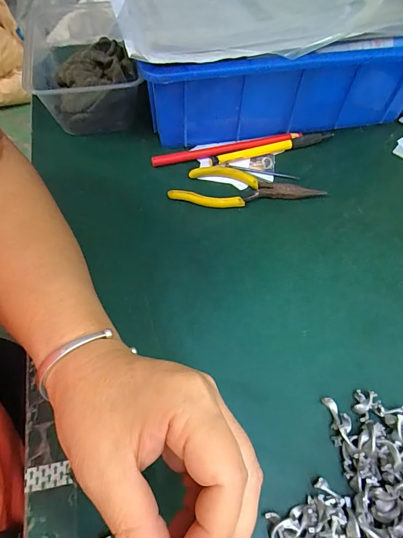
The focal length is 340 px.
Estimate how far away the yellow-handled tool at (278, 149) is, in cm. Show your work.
Edge pixels: (210, 163), (333, 134)
Real size across the line of sight ≈ 13.2 cm
Size in the image = √((333 - 210)² + (163 - 134)²) = 126 px
Depth = focal length × real size / size in the image = 340 × 13.2 / 126 = 35.6 cm
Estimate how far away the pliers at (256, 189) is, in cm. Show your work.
Edge pixels: (167, 192), (326, 192)
Real size across the line of sight ≈ 15.2 cm
Size in the image = 326 - 167 = 159 px
Depth = focal length × real size / size in the image = 340 × 15.2 / 159 = 32.5 cm
